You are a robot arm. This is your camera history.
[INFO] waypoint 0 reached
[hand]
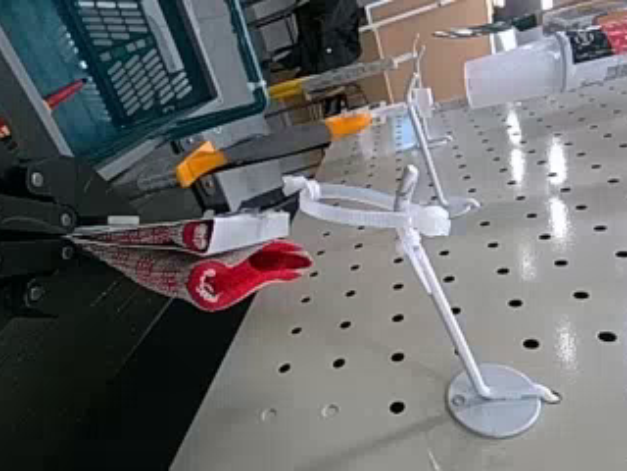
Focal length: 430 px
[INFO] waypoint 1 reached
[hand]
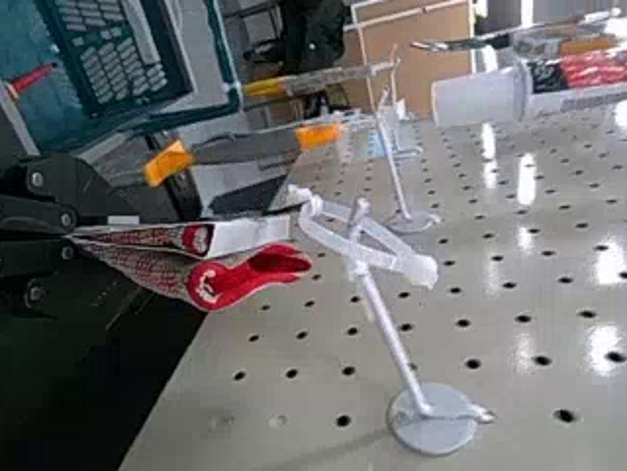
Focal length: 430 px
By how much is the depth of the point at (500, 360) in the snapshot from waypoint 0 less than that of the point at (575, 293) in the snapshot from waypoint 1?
39 mm
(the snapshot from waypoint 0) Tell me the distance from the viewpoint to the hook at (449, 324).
151 mm
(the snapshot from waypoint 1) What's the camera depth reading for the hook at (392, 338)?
156 mm
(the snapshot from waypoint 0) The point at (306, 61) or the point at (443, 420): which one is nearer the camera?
the point at (443, 420)
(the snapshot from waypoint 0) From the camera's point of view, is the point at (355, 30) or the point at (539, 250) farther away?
the point at (355, 30)
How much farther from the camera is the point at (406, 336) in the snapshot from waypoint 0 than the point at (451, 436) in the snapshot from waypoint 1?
49 mm
